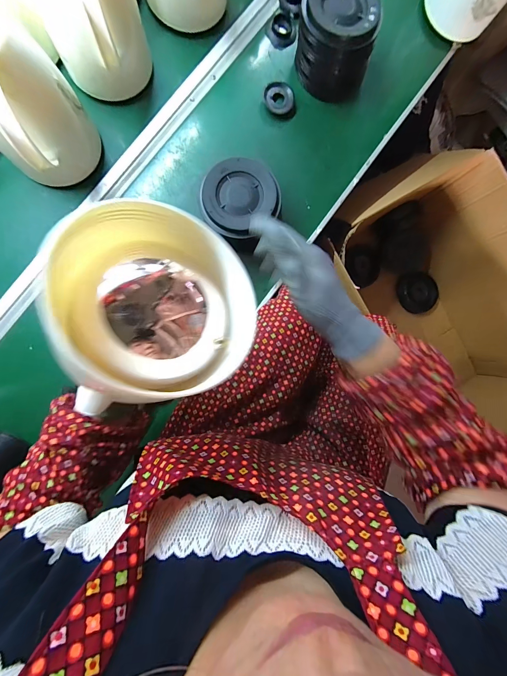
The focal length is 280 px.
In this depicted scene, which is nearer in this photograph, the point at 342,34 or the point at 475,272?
the point at 342,34

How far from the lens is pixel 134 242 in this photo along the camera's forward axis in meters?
0.220

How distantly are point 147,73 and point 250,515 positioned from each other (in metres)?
0.722

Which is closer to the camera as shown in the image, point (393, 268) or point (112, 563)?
point (112, 563)

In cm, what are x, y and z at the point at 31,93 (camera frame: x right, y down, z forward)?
(-28.6, -31.5, 35.9)

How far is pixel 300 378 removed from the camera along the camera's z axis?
1.508ft

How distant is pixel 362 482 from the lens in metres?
0.295

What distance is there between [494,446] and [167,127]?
69.2cm

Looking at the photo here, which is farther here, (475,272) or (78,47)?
(475,272)

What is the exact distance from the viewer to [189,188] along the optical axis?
531 mm

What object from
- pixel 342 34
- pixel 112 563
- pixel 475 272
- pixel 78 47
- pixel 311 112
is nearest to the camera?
pixel 112 563

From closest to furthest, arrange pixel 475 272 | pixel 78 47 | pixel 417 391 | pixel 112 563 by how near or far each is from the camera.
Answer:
1. pixel 112 563
2. pixel 417 391
3. pixel 78 47
4. pixel 475 272

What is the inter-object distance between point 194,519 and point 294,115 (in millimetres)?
699

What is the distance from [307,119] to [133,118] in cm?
34.7

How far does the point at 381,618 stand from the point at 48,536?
25.6 cm

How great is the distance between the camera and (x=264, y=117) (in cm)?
54.7

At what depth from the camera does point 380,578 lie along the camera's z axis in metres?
0.197

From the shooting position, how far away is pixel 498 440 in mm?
264

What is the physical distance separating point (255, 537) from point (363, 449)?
283mm

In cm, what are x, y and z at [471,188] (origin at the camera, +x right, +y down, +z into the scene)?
(57.5, -39.6, 73.5)

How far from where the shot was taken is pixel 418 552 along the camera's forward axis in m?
0.229

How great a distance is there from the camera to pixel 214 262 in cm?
25.6

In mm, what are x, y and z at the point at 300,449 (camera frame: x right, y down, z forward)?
(77, 181, 455)
